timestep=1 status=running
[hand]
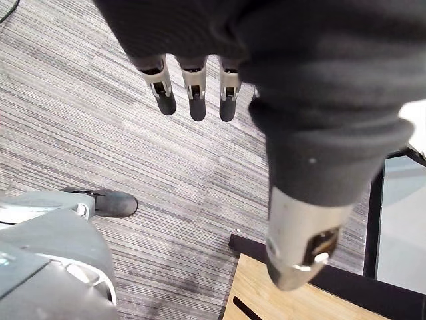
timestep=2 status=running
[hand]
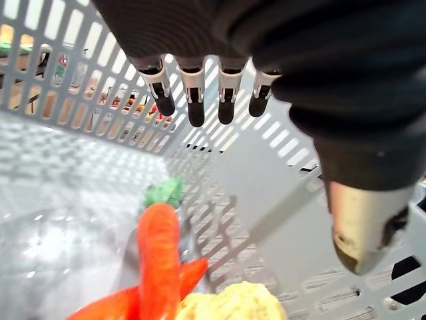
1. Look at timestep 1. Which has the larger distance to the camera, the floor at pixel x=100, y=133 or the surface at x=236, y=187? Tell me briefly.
The surface at x=236, y=187 is further.
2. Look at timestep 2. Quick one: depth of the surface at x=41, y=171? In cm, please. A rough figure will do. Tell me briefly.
Approximately 22 cm.
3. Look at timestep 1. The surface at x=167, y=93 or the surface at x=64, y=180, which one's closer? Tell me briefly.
The surface at x=167, y=93 is closer to the camera.
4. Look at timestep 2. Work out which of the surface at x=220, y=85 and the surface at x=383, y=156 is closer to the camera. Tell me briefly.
The closer one is the surface at x=383, y=156.
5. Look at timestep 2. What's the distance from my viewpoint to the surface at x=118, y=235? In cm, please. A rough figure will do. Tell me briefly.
Somewhere near 23 cm.
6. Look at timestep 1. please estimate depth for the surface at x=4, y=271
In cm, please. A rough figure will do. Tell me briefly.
Close to 16 cm.
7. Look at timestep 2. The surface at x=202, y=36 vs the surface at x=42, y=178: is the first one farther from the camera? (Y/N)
N.
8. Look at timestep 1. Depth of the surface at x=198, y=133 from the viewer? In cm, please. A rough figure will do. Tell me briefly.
Roughly 72 cm from the viewpoint.
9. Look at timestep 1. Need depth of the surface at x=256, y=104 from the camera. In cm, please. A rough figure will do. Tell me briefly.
6 cm, roughly.
